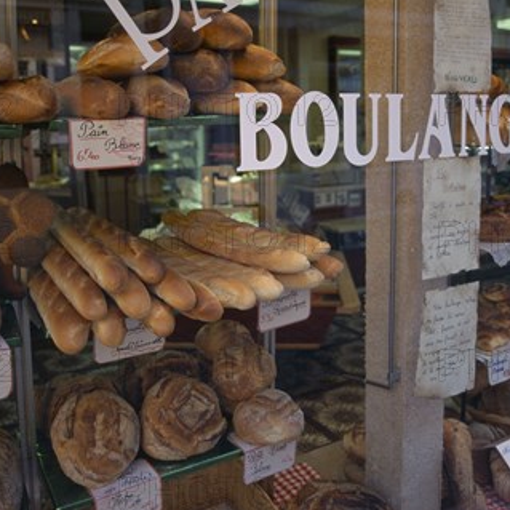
The round bread loaf @ (95,435) sits 5.2 feet from the camera.
The spot at (259,373) has a depth from the camera of 6.1 feet.
Between the round bread loaf @ (95,435) and the spot at (438,75), the distance is 4.0 feet.
The z-distance from the camera to the spot at (376,331) is 6.5 feet.
The spot at (438,75) sits 6.4 feet from the camera.
From the viewpoint of this photo, the spot at (418,61) is 6.3 feet away.
